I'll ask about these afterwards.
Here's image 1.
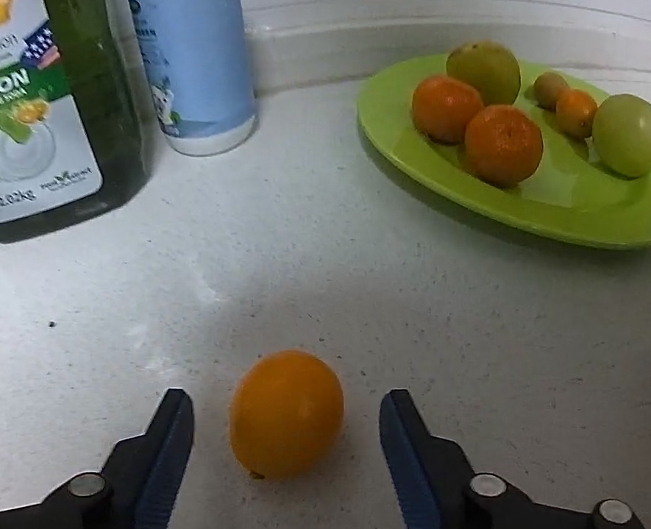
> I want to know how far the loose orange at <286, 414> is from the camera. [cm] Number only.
11.4
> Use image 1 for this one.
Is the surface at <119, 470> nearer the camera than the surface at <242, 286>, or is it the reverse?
surface at <119, 470>
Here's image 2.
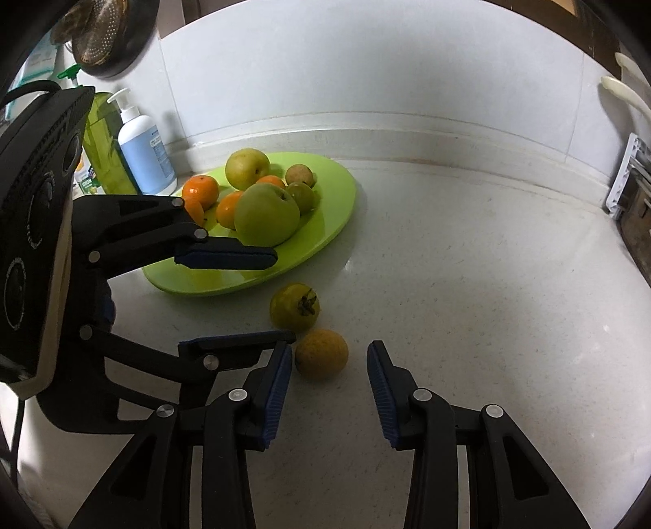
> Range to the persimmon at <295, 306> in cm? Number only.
13.6
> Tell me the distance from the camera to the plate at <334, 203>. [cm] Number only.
20.8
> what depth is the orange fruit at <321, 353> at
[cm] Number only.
11.9
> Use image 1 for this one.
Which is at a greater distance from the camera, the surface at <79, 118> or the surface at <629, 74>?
surface at <629, 74>
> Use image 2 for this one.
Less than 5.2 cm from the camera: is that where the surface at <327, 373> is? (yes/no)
No
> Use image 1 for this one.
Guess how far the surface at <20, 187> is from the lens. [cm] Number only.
18.6
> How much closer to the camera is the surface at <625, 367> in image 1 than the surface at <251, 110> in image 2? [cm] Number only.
12.2
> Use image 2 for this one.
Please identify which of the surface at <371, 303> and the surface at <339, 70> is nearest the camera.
surface at <371, 303>
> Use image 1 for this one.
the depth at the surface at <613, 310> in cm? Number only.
17.0
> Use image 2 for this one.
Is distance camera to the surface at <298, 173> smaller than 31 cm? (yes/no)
Yes
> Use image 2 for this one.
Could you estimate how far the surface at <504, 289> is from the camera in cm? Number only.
15.6
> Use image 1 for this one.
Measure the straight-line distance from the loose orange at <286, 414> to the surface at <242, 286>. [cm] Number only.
8.1
